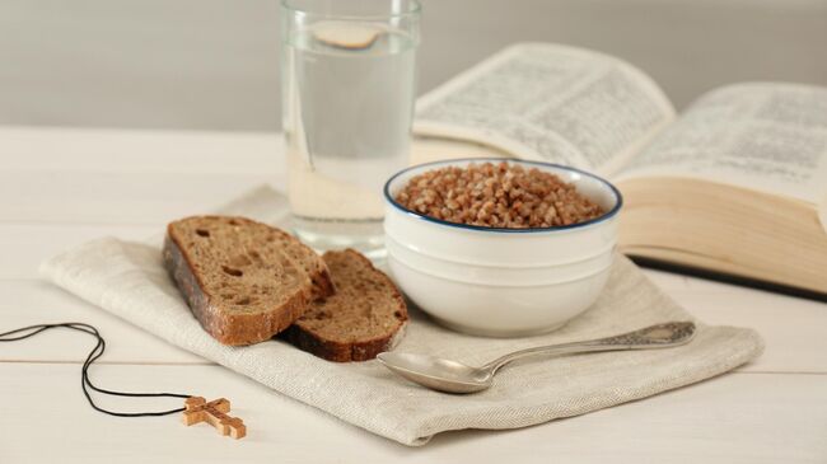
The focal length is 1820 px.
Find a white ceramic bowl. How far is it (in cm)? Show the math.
Pixel: (501, 261)
Endpoints: (389, 261), (611, 261)
Size in pixels = 611 - 389 = 222 px
Real size ~ 11.8 cm
Distance = focal length * real size / size in pixels = 1820 * 11.8 / 222 = 96.7 cm
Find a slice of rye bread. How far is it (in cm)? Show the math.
Pixel: (238, 276)
Endpoints: (167, 235), (303, 312)
Size in pixels = sqrt((303 - 167)**2 + (312 - 235)**2) = 156 px
Real size ~ 8.6 cm
Distance = focal length * real size / size in pixels = 1820 * 8.6 / 156 = 100.3 cm
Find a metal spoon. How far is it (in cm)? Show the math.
Pixel: (486, 373)
Endpoints: (384, 365), (692, 332)
Size in pixels = sqrt((692 - 384)**2 + (365 - 332)**2) = 310 px
Real size ~ 15.6 cm
Distance = focal length * real size / size in pixels = 1820 * 15.6 / 310 = 91.6 cm
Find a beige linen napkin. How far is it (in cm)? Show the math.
Pixel: (409, 402)
Endpoints: (42, 270), (755, 356)
Size in pixels = sqrt((755 - 42)**2 + (356 - 270)**2) = 718 px
Real size ~ 37.3 cm
Distance = focal length * real size / size in pixels = 1820 * 37.3 / 718 = 94.5 cm
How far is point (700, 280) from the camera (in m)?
1.10
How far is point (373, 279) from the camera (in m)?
1.03
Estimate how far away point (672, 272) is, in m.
1.11
